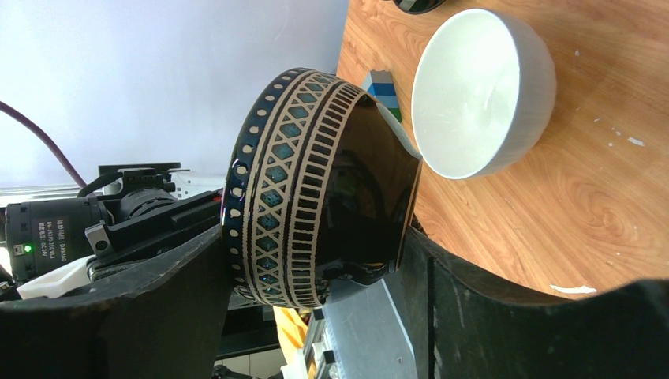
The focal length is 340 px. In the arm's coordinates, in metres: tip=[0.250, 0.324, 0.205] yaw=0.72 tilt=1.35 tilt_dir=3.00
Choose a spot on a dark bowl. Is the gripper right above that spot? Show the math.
Dark bowl: at (323, 173)
Spot straight below the gripper: (612, 209)
Offset right in the picture ≈ 0.032 m, ignoring height (the point only appears left of the landing spot because of the viewpoint)
Offset up in the picture ≈ 0.025 m
Picture right, in the arm's axes = (cos(yaw), sin(yaw)) = (cos(0.72), sin(0.72)) = (0.752, 0.659)
Picture up, in the arm's axes = (-sin(yaw), cos(yaw)) = (-0.659, 0.752)
Move = offset right × picture right + offset up × picture up = 0.032 × (0.752, 0.659) + 0.025 × (-0.659, 0.752) = (0.008, 0.040) m
Target = tip + move = (0.250, 0.324) + (0.008, 0.040) = (0.258, 0.364) m
Length of the move = √(0.008² + 0.040²) = 0.041 m
Lined up (within 0.02 m)? 0.041 ≥ 0.02, so no
